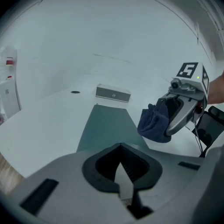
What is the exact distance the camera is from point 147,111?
0.132 meters

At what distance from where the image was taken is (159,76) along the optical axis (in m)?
0.536

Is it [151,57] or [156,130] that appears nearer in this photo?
[156,130]

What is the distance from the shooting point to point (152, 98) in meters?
0.639

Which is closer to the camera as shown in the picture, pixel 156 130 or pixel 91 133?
pixel 156 130

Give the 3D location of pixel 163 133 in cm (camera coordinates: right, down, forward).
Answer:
(10.0, 4.3, 10.3)

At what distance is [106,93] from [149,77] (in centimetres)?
46.9

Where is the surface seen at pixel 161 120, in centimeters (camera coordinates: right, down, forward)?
(8.6, 1.5, 9.7)

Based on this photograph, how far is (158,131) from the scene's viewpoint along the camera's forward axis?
10.1cm

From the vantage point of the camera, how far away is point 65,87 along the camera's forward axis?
0.540 meters

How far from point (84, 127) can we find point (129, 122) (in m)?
0.145

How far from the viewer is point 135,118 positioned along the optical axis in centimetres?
29.1

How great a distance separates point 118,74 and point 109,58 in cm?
16.0

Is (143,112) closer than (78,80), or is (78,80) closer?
(143,112)

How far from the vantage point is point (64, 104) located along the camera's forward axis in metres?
0.264

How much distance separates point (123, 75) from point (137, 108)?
334mm

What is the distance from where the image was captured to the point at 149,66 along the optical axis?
49.7 cm
